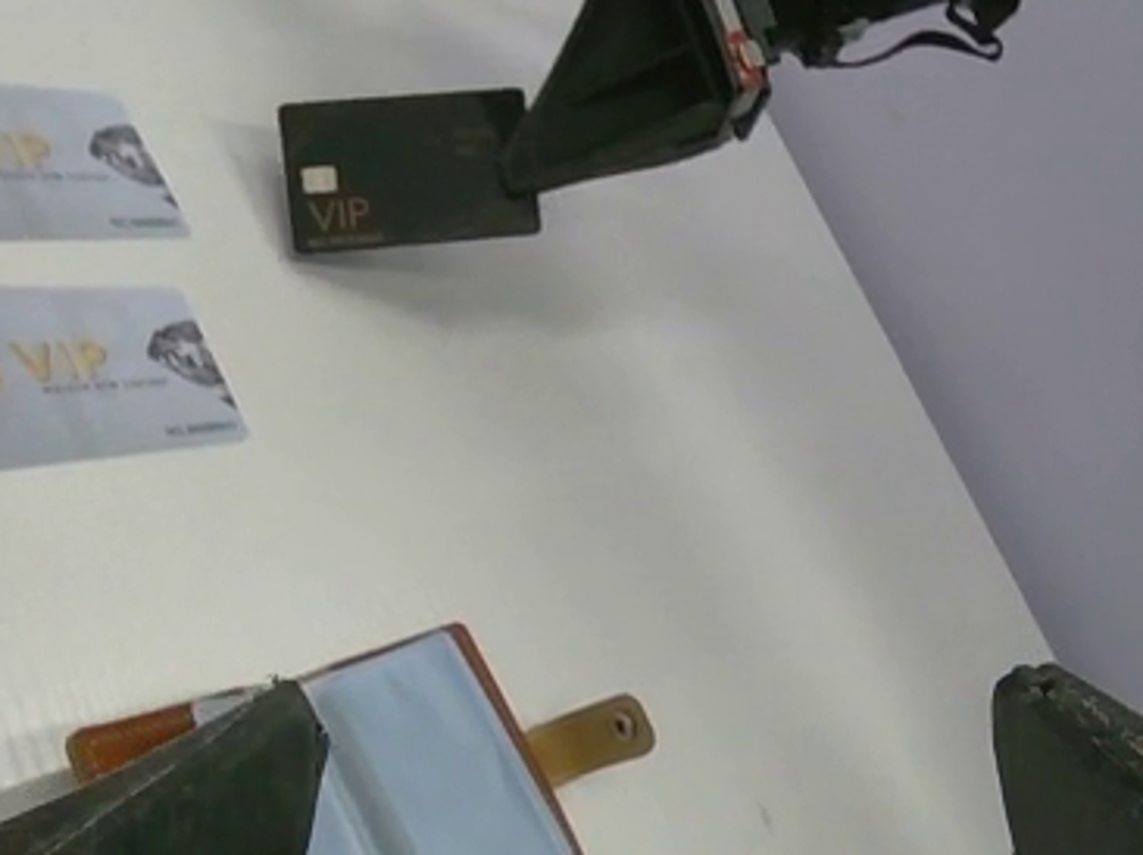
Question: Move the black credit card, not the camera: which way, horizontally, gets it centred in the image?
Answer: right

Question: Would the black credit card turn out too wide for fingers spreading to 0.09 m? True or false?
Answer: false

